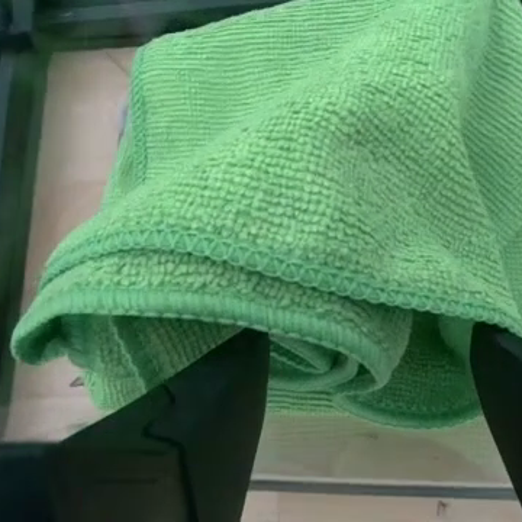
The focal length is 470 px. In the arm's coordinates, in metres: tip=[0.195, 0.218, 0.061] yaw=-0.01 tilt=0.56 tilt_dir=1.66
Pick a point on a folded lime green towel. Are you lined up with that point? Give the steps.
Folded lime green towel: pixel (369, 203)
Where the gripper would land: (373, 347)
Error right in the image: about 0.000 m
Error up in the image: about 0.028 m
Image right, in the arm's axes = (cos(yaw), sin(yaw)) = (cos(-0.01), sin(-0.01)) = (1.000, -0.010)
Image up, in the arm's axes = (-sin(yaw), cos(yaw)) = (0.010, 1.000)
Move = error right * image right + error up * image up = 0.000 * (1.000, -0.010) + 0.028 * (0.010, 1.000) = (0.000, 0.028) m
Target = tip + move = (0.195, 0.218) + (0.000, 0.028) = (0.195, 0.246) m
Length of the move = sqrt(0.000^2 + 0.028^2) = 0.028 m
Lined up (within 0.02 m)? 0.028 >= 0.02, so no
